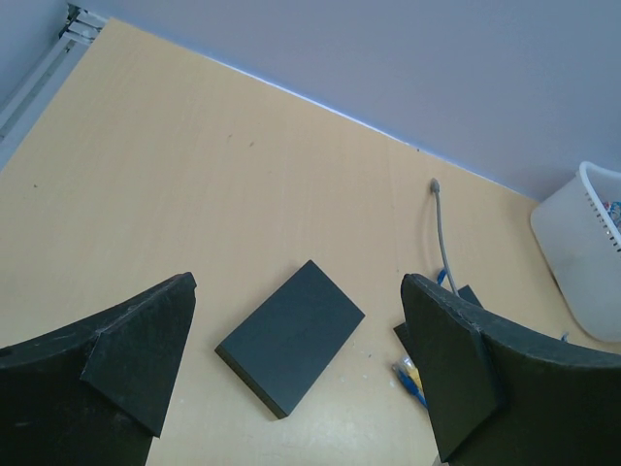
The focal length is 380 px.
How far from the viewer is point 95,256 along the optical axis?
38.6 centimetres

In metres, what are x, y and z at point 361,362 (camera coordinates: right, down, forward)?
(0.059, 0.151, 0.461)

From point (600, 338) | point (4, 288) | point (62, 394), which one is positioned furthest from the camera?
point (600, 338)

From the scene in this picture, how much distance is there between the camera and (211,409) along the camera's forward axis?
365 mm

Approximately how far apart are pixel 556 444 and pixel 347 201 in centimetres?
53.5

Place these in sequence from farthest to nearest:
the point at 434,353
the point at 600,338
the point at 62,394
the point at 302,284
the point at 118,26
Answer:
the point at 600,338 → the point at 118,26 → the point at 302,284 → the point at 434,353 → the point at 62,394

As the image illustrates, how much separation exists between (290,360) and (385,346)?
0.15 metres

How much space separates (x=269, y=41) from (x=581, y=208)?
0.61 meters

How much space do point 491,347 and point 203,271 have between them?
0.39 meters

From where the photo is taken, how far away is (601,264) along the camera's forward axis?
636 millimetres

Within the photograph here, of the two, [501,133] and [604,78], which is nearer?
[604,78]

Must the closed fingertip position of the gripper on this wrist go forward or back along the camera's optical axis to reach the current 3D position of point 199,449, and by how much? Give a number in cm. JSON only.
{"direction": "forward", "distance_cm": 19.5}

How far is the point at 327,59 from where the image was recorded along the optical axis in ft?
2.01

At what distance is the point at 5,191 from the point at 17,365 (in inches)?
16.36

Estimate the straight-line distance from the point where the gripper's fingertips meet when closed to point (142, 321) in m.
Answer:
0.06

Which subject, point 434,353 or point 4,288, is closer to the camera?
point 434,353

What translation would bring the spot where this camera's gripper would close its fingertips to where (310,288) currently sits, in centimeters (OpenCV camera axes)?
(0.2, 4.3, 30.2)

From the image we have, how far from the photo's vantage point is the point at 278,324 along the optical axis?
0.41m

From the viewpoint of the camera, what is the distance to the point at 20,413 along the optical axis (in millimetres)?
61

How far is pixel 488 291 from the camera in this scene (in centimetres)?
62.6

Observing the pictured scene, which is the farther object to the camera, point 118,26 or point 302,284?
point 118,26

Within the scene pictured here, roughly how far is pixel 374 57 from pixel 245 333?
47.5 cm

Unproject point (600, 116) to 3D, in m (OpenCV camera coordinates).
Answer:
(0.517, -0.219, 0.676)

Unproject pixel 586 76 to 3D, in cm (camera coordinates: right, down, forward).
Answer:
(44.5, -26.4, 61.2)

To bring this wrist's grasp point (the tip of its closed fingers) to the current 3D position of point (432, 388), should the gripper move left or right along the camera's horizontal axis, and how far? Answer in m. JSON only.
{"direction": "right", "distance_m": 0.042}

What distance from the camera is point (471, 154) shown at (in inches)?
30.17

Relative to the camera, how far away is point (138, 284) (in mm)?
392
